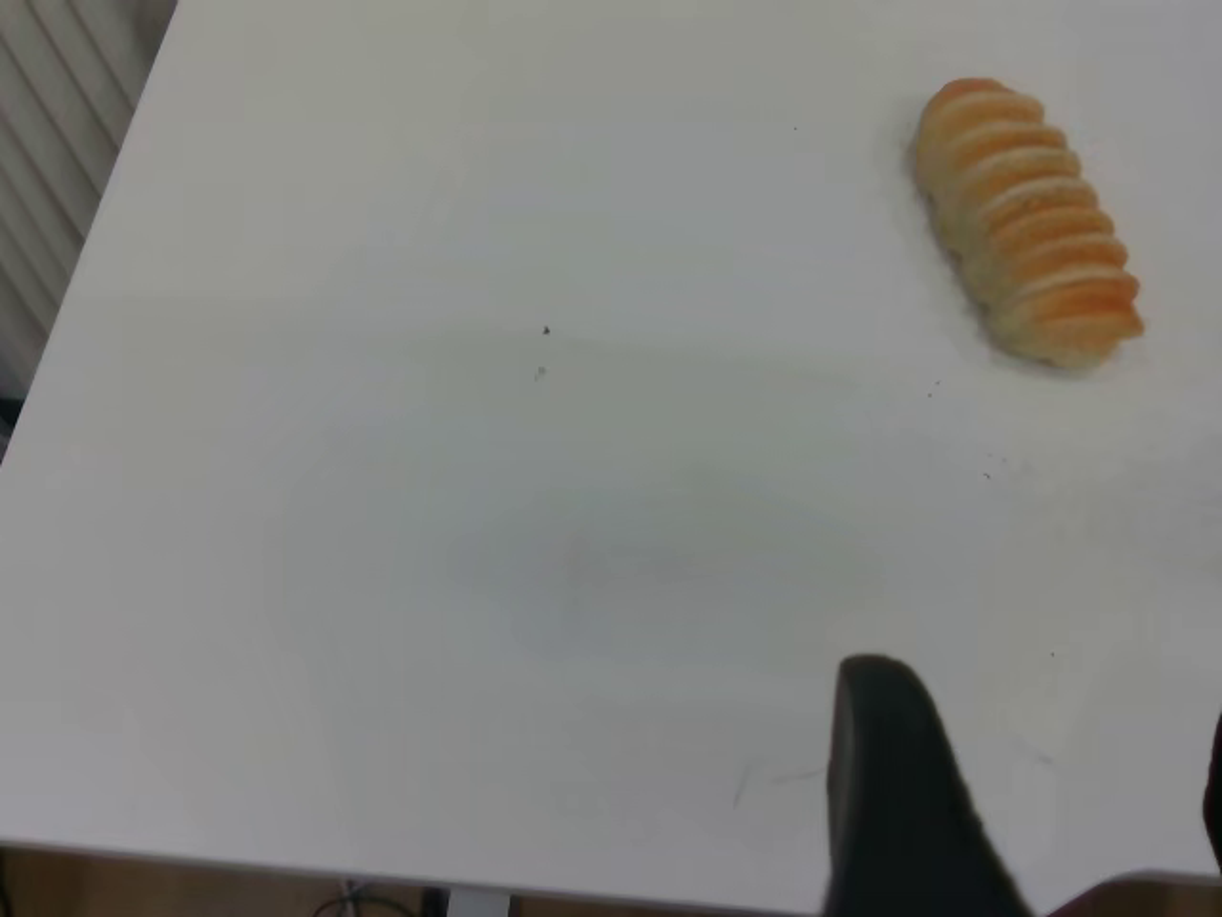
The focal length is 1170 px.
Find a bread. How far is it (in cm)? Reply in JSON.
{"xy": [1030, 218], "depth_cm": 48.9}
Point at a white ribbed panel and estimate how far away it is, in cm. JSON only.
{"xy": [58, 115], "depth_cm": 71.2}
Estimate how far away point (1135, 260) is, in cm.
52.5
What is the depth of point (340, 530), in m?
0.460
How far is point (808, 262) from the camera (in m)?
0.523
